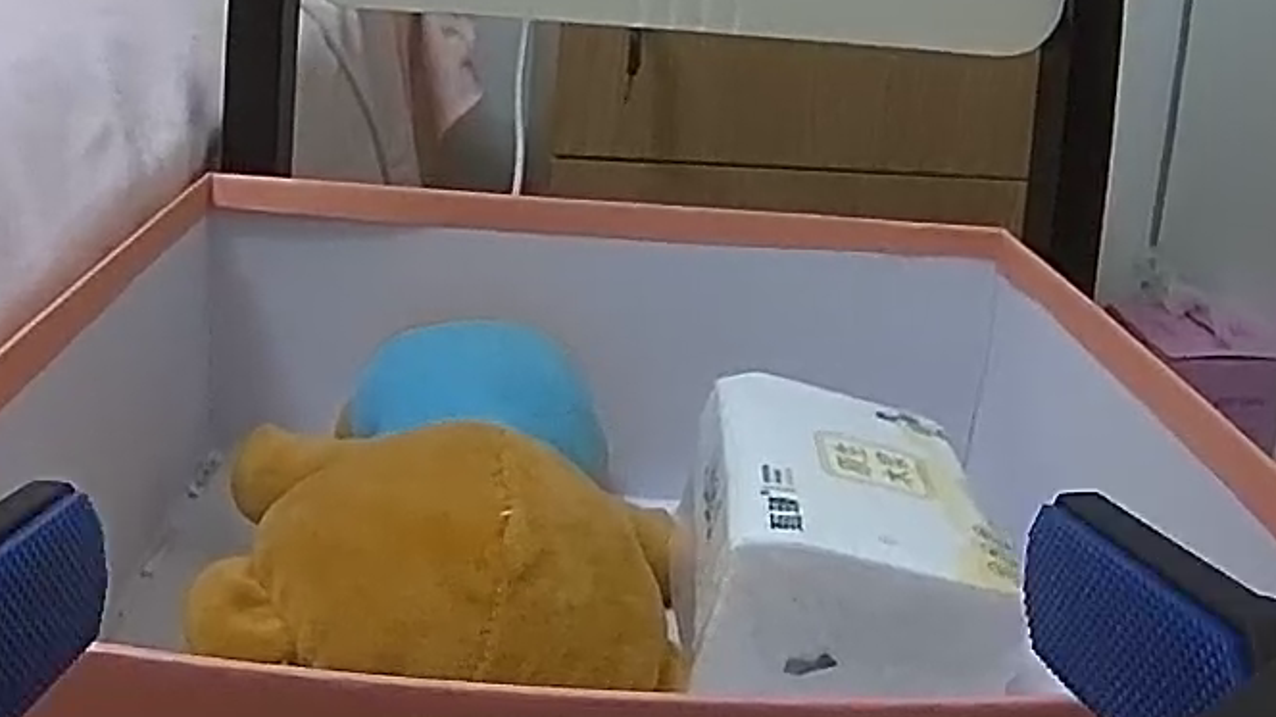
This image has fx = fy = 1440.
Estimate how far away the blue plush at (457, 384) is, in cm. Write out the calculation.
Real span ~ 7.8 cm
Endpoints: (366, 366), (594, 411)
Span in the image = sqrt((594 - 366)**2 + (411 - 366)**2) = 232 px
Distance from the camera = focal length * real span / span in the image = 1440 * 7.8 / 232 = 48.4 cm
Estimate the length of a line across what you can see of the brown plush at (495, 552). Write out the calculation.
Real span ~ 11.2 cm
Endpoints: (257, 536), (667, 564)
Span in the image = sqrt((667 - 257)**2 + (564 - 536)**2) = 411 px
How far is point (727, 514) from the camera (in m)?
0.390
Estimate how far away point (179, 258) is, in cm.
49.3
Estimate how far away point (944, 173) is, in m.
1.030
